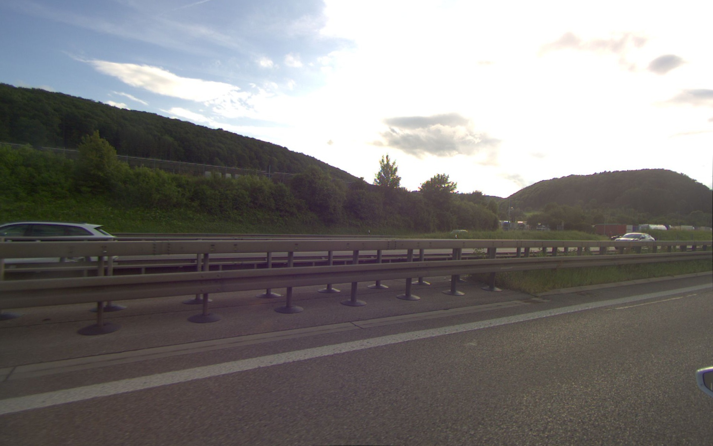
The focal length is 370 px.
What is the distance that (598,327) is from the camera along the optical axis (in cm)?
571

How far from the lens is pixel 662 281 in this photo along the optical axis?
36.6 ft

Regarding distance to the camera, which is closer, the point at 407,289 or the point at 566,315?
the point at 566,315

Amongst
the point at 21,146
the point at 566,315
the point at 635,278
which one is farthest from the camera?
the point at 21,146

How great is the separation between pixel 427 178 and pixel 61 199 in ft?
153

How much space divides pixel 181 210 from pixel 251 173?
8688 mm

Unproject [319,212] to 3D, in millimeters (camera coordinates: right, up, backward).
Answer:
(-4999, 1645, -45420)

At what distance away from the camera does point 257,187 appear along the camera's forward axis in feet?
134

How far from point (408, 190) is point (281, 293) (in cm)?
5092

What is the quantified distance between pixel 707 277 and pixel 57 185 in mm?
41233

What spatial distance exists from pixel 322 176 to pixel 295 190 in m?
5.36

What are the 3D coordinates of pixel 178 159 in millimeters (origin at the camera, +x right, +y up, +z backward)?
(-20804, 7269, -41982)

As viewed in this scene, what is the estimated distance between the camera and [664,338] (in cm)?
520

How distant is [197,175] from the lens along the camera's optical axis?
41273 millimetres

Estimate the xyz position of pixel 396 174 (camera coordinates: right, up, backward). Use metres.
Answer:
(5.71, 7.50, -55.77)

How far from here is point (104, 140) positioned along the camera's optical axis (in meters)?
34.3

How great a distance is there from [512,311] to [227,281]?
492cm

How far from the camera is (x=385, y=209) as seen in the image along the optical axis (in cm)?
5161

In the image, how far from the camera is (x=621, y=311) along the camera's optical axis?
6.88 m

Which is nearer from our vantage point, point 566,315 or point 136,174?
point 566,315

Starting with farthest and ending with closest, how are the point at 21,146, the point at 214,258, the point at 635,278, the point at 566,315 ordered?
1. the point at 21,146
2. the point at 635,278
3. the point at 214,258
4. the point at 566,315

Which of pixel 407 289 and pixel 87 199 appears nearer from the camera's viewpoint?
pixel 407 289

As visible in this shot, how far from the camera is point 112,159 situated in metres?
33.0
